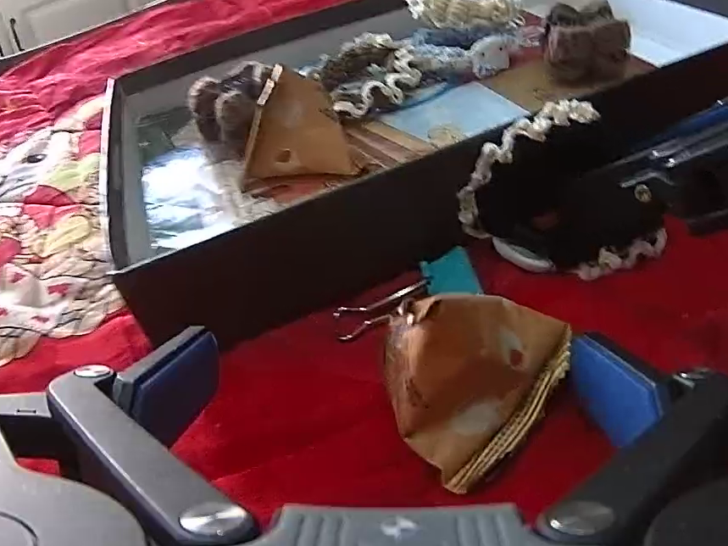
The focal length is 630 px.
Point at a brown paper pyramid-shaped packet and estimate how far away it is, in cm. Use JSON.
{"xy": [471, 366], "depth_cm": 13.4}
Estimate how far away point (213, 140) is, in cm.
31.5
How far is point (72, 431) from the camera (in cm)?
8.1
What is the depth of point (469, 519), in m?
0.06
